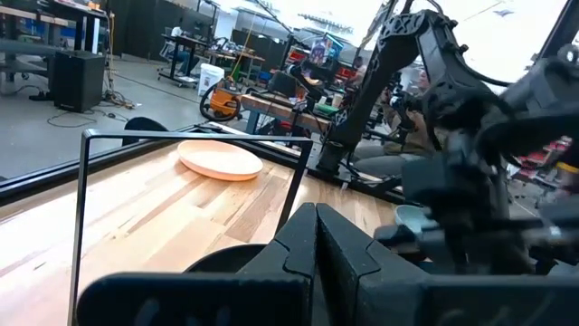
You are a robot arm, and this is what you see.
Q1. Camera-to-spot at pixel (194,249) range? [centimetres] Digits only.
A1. 37.4

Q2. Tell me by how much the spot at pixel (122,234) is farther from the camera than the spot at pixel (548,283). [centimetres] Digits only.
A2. 32.7

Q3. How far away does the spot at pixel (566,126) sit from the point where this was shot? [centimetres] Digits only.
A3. 22.8

